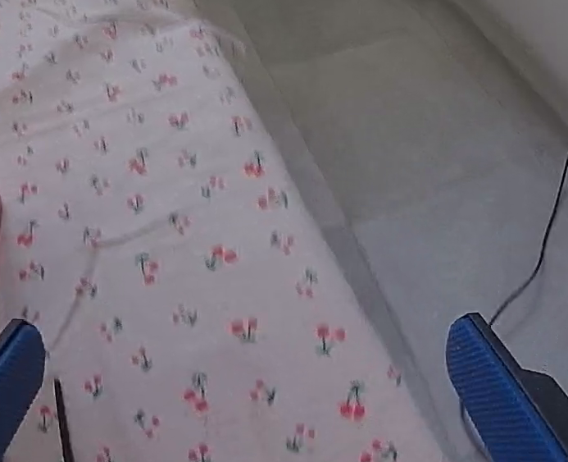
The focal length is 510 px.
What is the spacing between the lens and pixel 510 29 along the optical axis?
2.110 feet

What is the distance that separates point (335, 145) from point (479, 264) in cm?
24.0

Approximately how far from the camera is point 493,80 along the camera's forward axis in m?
0.71

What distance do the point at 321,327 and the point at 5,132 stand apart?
10.62 inches

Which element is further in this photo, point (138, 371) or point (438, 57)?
point (438, 57)

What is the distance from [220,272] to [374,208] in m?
0.36

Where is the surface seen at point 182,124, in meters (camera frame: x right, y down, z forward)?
(-0.068, -0.072, 0.331)

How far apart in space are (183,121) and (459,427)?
39.4 cm

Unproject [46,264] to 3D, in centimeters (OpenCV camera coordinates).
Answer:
(-14.1, 2.2, 27.8)

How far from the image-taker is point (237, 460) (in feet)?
0.73

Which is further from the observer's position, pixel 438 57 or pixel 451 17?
pixel 451 17

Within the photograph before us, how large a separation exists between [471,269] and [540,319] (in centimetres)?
10.2

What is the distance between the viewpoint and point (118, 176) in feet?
1.01

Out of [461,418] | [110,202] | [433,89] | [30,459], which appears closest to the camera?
[30,459]

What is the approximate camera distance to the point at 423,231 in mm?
584

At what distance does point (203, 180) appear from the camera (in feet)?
1.01

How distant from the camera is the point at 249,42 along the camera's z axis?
76.7cm

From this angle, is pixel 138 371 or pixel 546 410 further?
pixel 138 371

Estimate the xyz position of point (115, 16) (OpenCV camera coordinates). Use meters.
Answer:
(-0.145, -0.184, 0.391)

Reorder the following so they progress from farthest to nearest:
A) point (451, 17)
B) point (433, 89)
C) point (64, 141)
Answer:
point (451, 17)
point (433, 89)
point (64, 141)

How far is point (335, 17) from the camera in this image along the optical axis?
2.614 ft

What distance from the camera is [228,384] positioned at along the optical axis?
0.24m

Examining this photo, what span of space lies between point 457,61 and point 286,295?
0.62 metres
